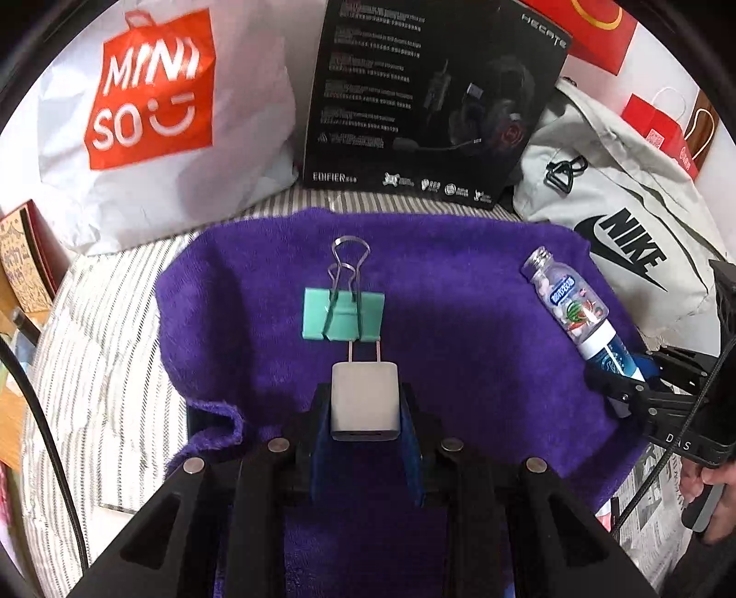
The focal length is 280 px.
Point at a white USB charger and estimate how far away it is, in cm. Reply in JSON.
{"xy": [364, 387], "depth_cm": 10.4}
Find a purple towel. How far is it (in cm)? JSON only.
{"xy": [484, 358], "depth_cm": 16.1}
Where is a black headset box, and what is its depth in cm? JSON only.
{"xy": [430, 96], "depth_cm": 16.9}
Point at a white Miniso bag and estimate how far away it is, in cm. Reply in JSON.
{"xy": [177, 129], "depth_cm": 9.9}
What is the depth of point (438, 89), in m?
0.163
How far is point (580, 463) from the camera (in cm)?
12.7
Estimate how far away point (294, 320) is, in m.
0.153
